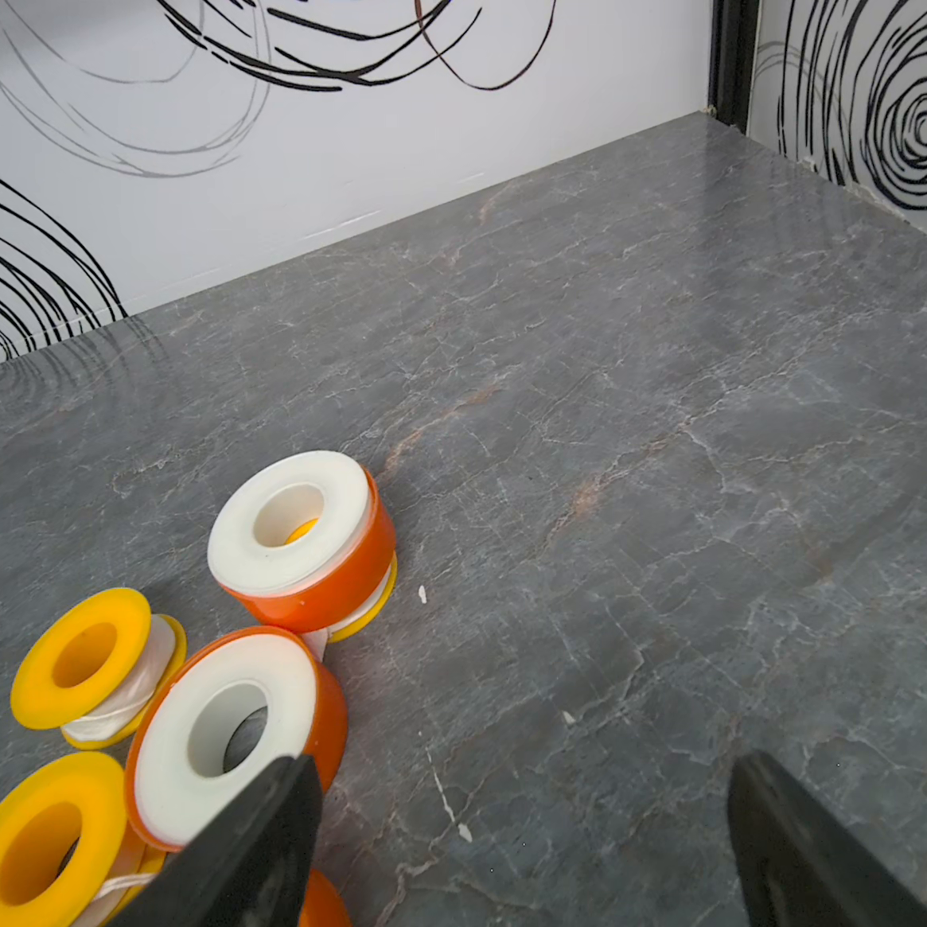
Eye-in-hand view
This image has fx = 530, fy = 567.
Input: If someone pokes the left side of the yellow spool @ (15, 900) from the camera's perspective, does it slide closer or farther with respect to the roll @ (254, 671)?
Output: Closer.
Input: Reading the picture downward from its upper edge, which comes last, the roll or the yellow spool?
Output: The yellow spool.
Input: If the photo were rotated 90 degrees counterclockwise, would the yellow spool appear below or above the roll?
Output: Below.
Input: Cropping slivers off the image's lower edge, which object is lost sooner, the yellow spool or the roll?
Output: The yellow spool.
